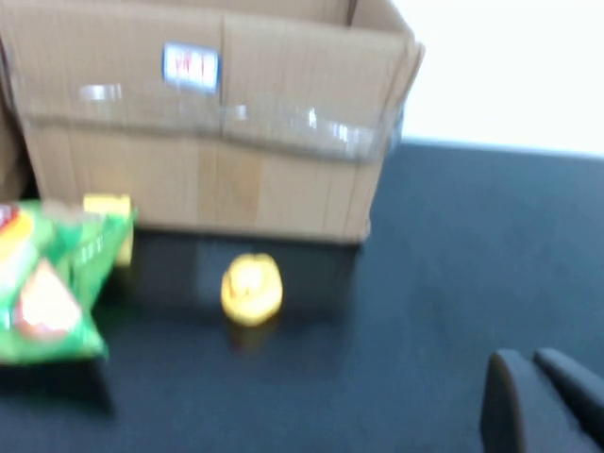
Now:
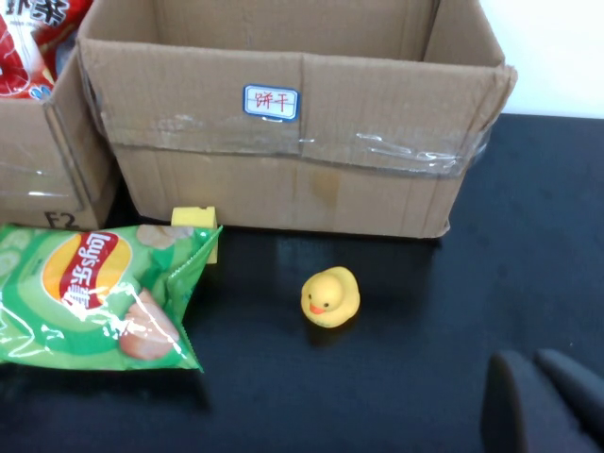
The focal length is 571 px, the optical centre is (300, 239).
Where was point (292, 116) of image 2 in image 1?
[212, 82]
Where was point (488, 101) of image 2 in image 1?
[401, 74]
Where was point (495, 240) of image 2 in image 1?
[416, 242]
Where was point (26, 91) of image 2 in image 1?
out of view
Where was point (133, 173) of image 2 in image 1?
[41, 153]
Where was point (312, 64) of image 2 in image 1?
[233, 23]
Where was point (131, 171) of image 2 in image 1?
[39, 151]
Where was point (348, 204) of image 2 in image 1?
[270, 195]
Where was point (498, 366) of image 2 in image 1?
on the gripper
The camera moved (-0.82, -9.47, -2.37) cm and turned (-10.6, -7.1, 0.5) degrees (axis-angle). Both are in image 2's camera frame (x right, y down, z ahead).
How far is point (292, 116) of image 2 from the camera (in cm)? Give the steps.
Same point in image 1: (212, 82)
Lens distortion: small
Without the rotation = (212, 82) rotated by (10.6, 7.1, -0.5) degrees = (278, -36)
Disparity in y = -36 − 116 = -152 px
Pixels from centre = -36 − 239 = -275 px
Depth = (focal length × move down − pixels from centre × move ahead) ÷ disparity = (571 × (-9.47) − (-275) × (-2.37)) ÷ (-152) = (-5407.37 − 651.75) ÷ (-152) = -6059.12 ÷ (-152) = 39.9 cm
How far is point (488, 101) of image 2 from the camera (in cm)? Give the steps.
Same point in image 1: (401, 74)
Lens distortion: small
Without the rotation = (401, 74) rotated by (10.6, 7.1, -0.5) degrees = (485, -57)
Disparity in y = -57 − 101 = -158 px
Pixels from centre = -57 − 239 = -296 px
Depth = (focal length × move down − pixels from centre × move ahead) ÷ disparity = (571 × (-9.47) − (-296) × (-2.37)) ÷ (-158) = (-5407.37 − 701.52) ÷ (-158) = -6108.89 ÷ (-158) = 38.7 cm
